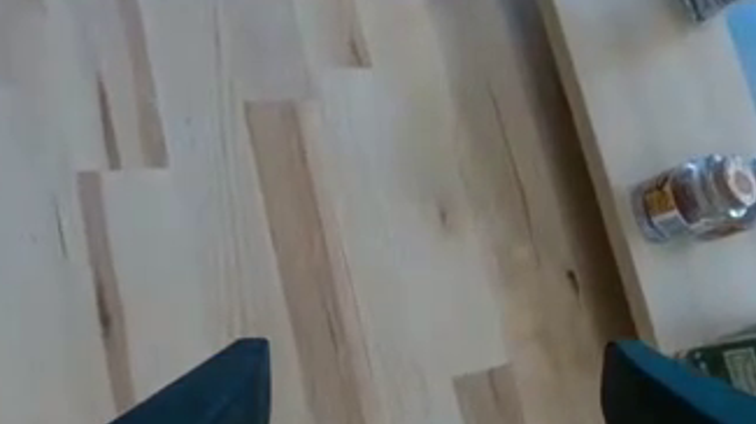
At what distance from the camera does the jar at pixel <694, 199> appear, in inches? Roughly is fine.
17 in
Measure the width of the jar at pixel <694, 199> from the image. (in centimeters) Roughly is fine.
5 cm
